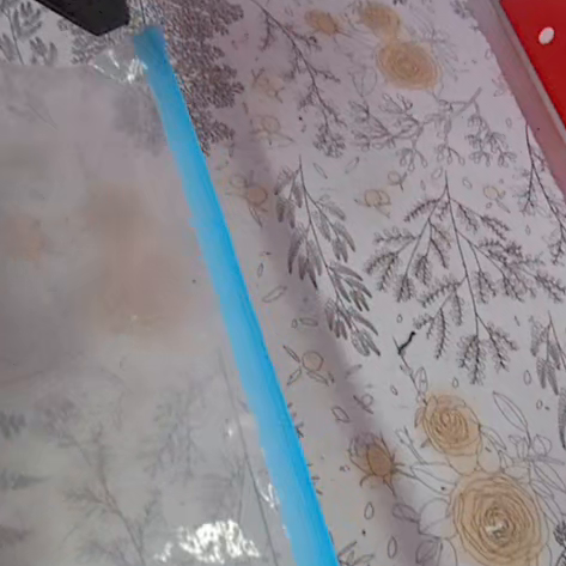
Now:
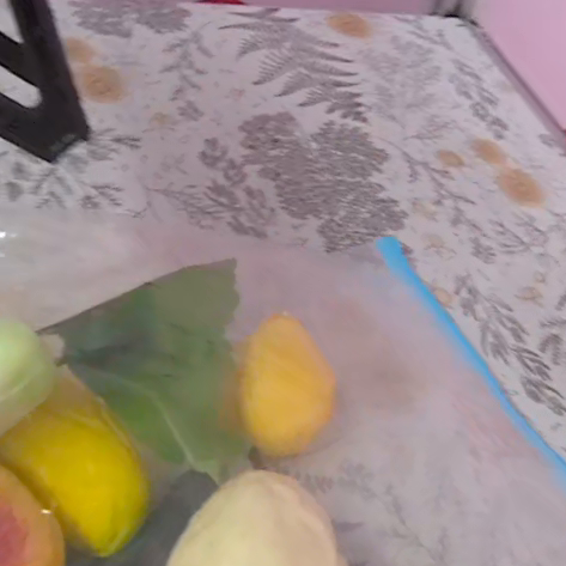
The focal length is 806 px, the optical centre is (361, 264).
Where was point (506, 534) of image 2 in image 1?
[240, 503]
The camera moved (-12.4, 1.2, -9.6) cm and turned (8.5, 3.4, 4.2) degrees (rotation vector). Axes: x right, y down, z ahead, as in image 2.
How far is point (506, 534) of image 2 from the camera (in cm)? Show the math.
Match in image 1: (240, 503)
Lens distortion: small, but non-square pixels can throw off triangulation
Depth ≈ 38.3 cm
